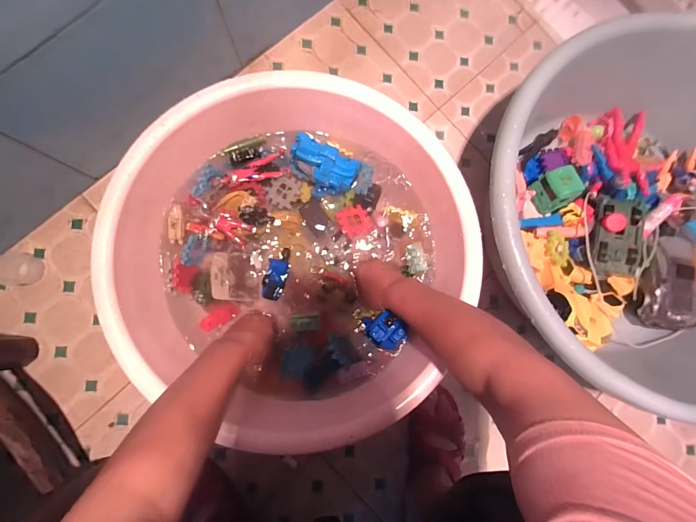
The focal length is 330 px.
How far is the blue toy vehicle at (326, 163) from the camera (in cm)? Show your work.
Edges: (290, 148), (355, 182)
True span ≈ 11.7 cm
Span in pixels = √((355 − 290)² + (182 − 148)²) = 73 px
Distance from the camera = focal length × true span / span in pixels = 330 × 11.7 / 73 = 52.9 cm
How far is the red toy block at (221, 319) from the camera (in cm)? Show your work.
Edges: (203, 330), (234, 303)
True span ≈ 6.7 cm
Span in pixels = √((234 − 203)² + (330 − 303)²) = 41 px
Distance from the camera = focal length × true span / span in pixels = 330 × 6.7 / 41 = 53.9 cm
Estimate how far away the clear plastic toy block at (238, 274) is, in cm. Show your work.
Edges: (209, 277), (261, 277)
True span ≈ 8.4 cm
Span in pixels = 261 − 209 = 52 px
Distance from the camera = focal length × true span / span in pixels = 330 × 8.4 / 52 = 53.3 cm
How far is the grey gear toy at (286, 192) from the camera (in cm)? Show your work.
Edges: (264, 190), (301, 190)
True span ≈ 6.0 cm
Span in pixels = 301 − 264 = 37 px
Distance from the camera = focal length × true span / span in pixels = 330 × 6.0 / 37 = 53.5 cm
